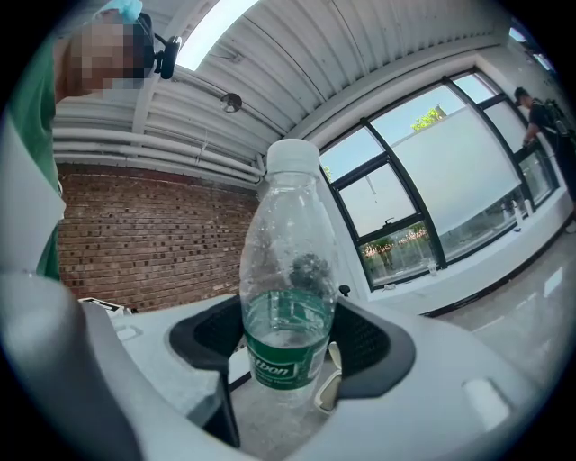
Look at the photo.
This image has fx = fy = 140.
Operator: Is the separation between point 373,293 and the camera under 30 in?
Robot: no
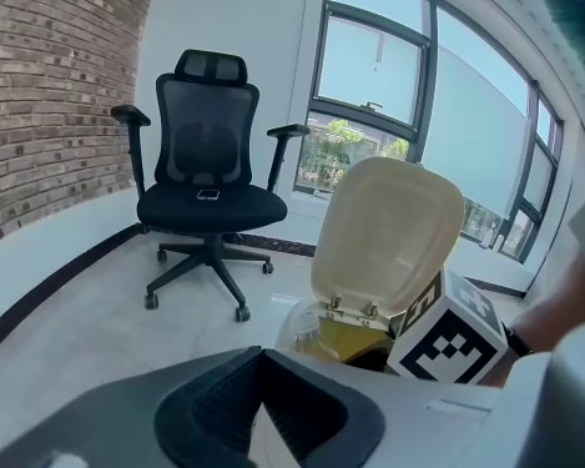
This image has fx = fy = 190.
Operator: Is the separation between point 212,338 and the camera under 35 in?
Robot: yes
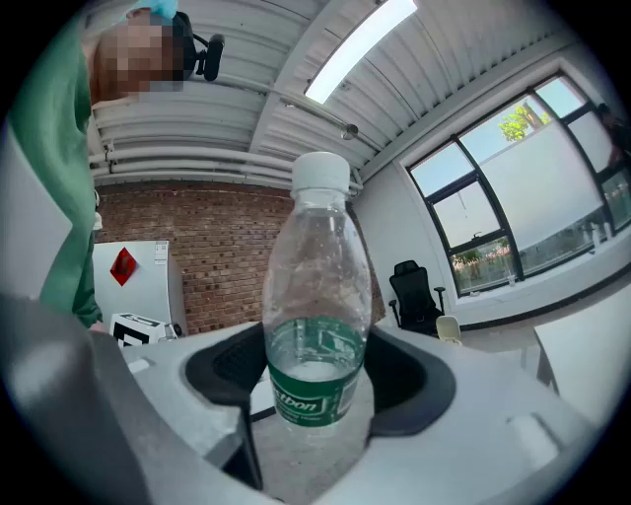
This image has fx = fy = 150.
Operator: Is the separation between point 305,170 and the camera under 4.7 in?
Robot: yes
